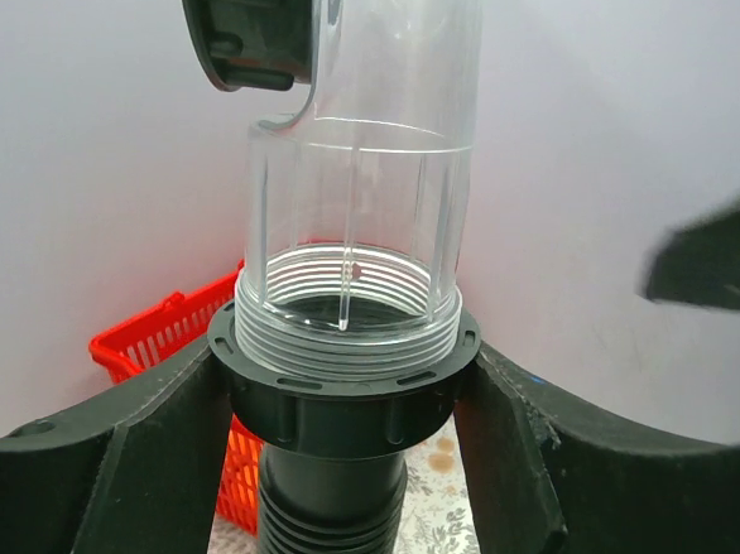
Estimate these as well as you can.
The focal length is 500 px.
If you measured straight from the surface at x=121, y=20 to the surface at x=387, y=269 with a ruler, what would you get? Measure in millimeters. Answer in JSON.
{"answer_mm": 638}
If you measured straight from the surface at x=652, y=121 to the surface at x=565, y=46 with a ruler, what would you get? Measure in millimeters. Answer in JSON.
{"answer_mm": 141}
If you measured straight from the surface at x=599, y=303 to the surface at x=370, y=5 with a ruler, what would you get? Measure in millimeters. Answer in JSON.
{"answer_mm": 700}
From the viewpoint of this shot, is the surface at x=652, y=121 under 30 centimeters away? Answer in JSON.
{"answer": false}
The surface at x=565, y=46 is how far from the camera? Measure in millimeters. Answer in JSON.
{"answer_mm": 622}
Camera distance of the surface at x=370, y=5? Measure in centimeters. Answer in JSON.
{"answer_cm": 8.5}
